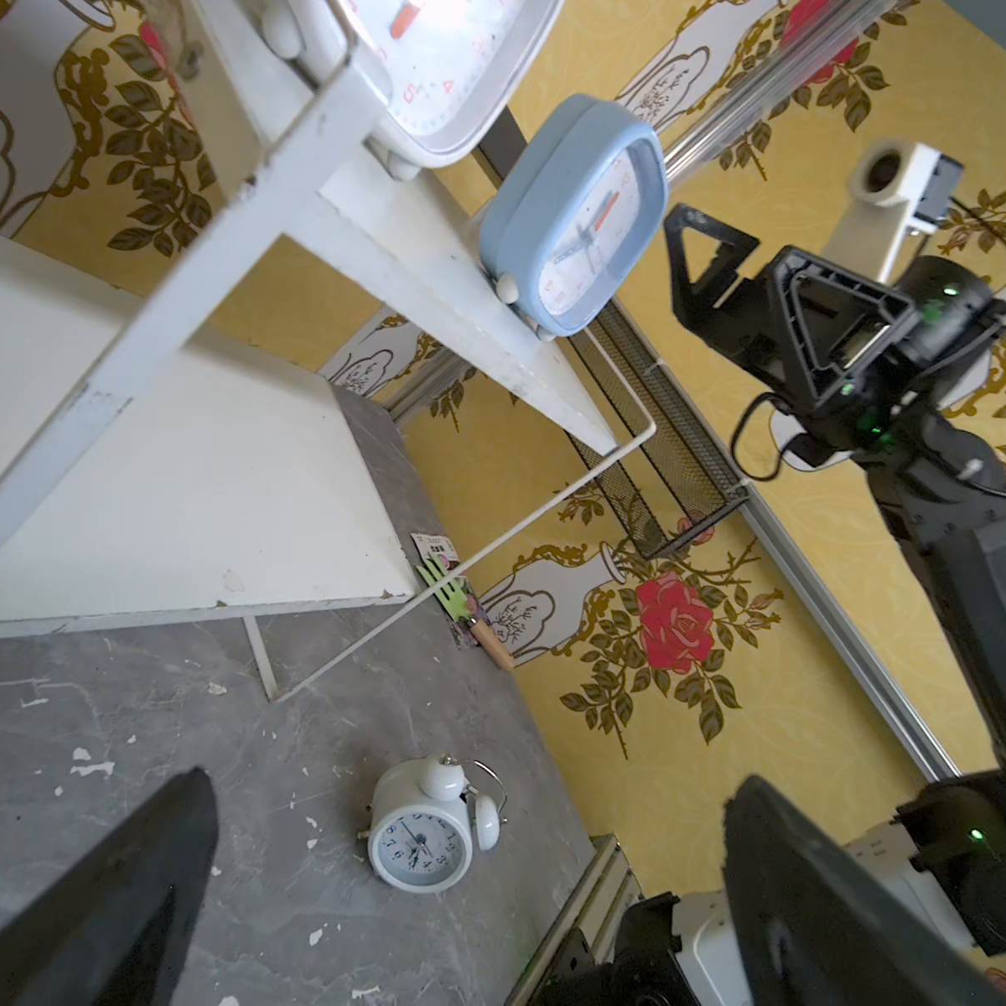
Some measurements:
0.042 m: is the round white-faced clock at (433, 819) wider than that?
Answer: yes
